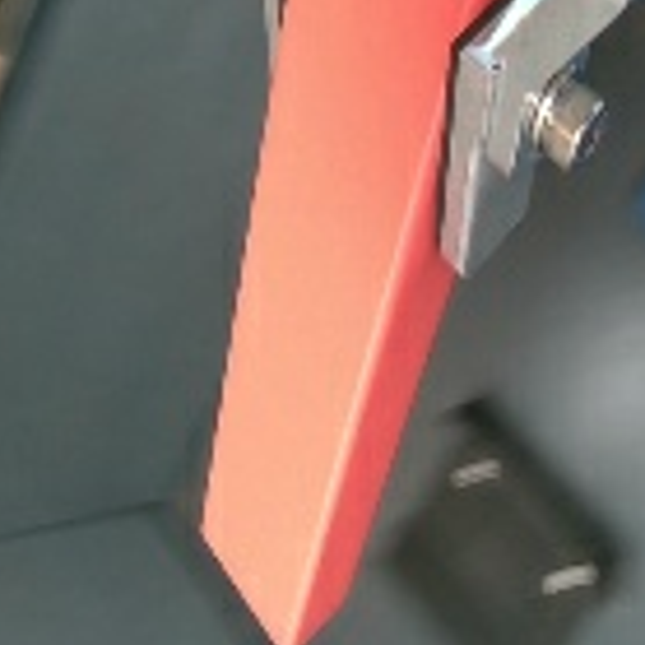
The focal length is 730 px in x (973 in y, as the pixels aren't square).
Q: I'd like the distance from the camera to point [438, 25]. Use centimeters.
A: 11.4 cm
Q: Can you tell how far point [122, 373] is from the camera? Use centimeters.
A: 55.0 cm
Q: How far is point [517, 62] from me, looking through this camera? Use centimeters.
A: 10.7 cm
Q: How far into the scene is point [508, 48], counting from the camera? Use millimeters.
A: 106 mm
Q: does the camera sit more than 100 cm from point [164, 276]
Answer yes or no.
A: no
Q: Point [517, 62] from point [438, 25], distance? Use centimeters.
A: 1.4 cm
